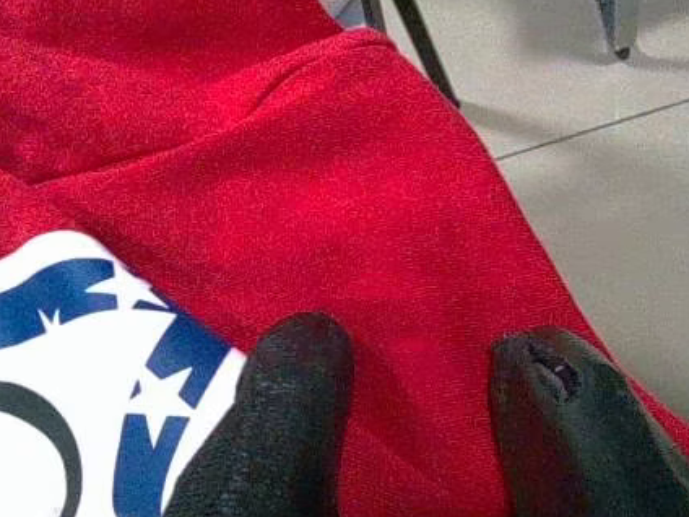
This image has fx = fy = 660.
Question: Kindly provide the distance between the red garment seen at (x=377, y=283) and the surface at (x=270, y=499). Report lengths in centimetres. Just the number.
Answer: 5.6

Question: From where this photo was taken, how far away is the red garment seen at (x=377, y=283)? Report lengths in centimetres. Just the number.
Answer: 11.2

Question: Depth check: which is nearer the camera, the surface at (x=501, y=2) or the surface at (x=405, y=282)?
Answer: surface at (x=405, y=282)

